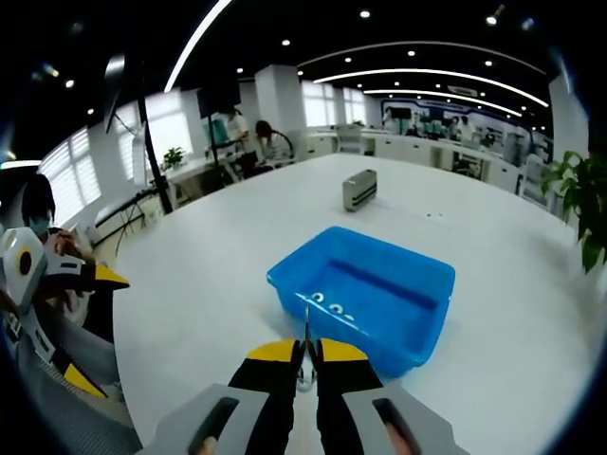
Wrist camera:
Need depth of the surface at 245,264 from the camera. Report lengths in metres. 0.301 m
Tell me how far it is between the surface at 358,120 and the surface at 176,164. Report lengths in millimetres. 5357 mm
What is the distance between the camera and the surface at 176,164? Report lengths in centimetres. 235.8 cm
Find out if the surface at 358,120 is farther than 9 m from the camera no
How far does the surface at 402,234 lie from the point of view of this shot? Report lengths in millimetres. 324 mm
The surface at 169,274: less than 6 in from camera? no
